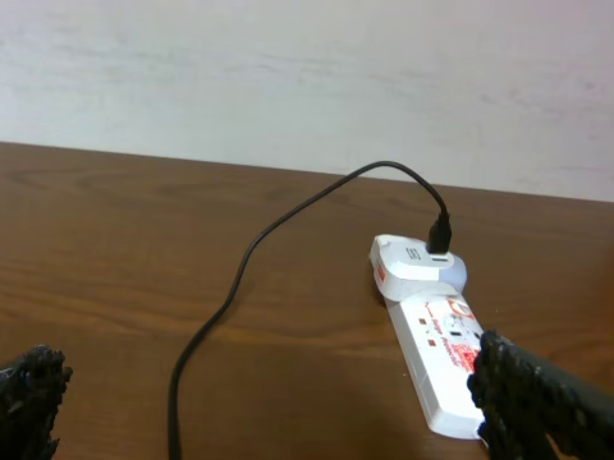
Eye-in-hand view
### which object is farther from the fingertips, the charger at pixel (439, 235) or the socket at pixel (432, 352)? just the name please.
charger

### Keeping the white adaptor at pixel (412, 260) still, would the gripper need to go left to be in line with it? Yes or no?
no

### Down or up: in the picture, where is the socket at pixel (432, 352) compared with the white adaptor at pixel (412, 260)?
down

